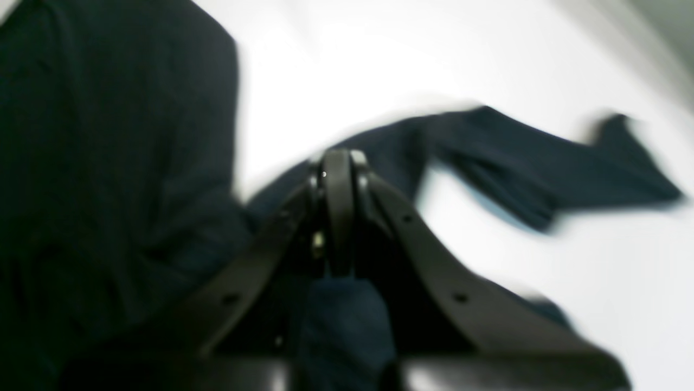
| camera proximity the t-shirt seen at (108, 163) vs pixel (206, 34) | the t-shirt seen at (108, 163) |
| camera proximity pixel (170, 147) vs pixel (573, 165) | pixel (170, 147) |
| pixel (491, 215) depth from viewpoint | 20.7 centimetres |
